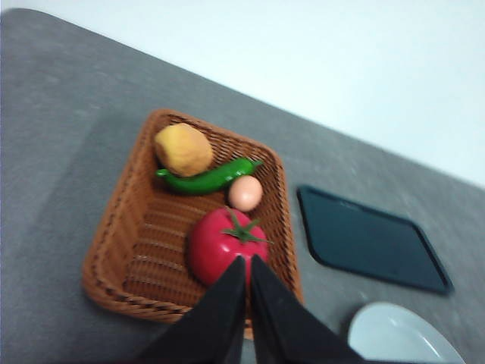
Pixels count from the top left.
> how far is the green pepper off the gripper centerline, left or right? A rough figure will do. Use a full sentence.
The lateral shift required before the jaws line up with the green pepper is 5 cm left.
> how far is the glossy red tomato off the gripper centerline, left or right? A rough figure will do. Use a full sentence.
The lateral shift required before the jaws line up with the glossy red tomato is 3 cm left.
> how far is the brown wicker basket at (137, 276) off the gripper centerline, left or right? A rough figure will do. Use a full sentence.
The lateral shift required before the jaws line up with the brown wicker basket is 11 cm left.
> For the tool to point directly at the brown wicker basket, does it move up or down in the camera picture? Use a full sentence.
As shown by the wrist cam, the gripper reaches the brown wicker basket in aim by moving down.
> Q: how far are the fingertips from the egg? A rough figure will do. Tell me briefly.
Distance from the fingertips to the egg: 32 cm.
> If we only count the gripper's forward direction, how far is the green pepper from the fingertips? A rough figure will do. Use a full sentence.
Depth-wise, along the approach, the green pepper lies in front of the fingers by 31 cm.
> Does the TCP fall short of the glossy red tomato after 40 cm along its heading?
no
